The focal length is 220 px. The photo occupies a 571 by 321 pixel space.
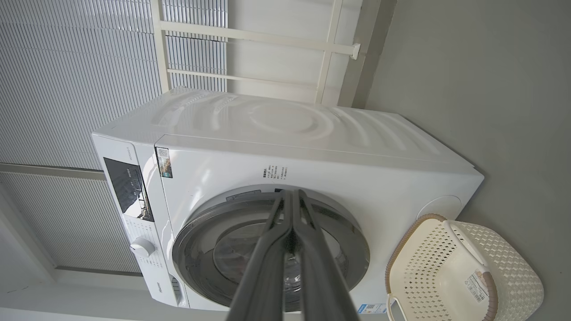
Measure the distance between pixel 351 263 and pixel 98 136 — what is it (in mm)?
629

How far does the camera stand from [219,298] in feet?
1.99

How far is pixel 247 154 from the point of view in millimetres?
427

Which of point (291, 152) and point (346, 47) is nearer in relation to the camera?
point (291, 152)

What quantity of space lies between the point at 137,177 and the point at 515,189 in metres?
0.79

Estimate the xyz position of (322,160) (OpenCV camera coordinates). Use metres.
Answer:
(0.077, -0.037, 0.440)

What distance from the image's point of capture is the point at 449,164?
1.641 feet

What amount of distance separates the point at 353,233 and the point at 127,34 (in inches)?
64.21

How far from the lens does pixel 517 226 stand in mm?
419

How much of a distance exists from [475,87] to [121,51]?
5.729ft

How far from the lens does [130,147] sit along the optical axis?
0.42 metres

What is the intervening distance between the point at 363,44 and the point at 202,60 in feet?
3.03

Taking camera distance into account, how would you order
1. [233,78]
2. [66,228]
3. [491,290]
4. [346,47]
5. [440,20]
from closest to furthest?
1. [491,290]
2. [440,20]
3. [346,47]
4. [233,78]
5. [66,228]

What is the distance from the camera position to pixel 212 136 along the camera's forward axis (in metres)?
0.47

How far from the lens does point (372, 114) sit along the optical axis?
79.4cm

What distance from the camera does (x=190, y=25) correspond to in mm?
1139

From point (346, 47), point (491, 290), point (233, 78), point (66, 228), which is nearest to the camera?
point (491, 290)

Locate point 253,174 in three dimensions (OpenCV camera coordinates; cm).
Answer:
(-6.4, -1.0, 44.9)

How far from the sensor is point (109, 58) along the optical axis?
1300 mm

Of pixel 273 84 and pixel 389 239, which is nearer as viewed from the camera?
pixel 389 239

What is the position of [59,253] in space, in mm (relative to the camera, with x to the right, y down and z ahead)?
(-2379, 783, 2205)

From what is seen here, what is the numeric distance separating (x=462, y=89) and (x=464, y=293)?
0.53 meters

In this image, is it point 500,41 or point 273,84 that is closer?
point 500,41
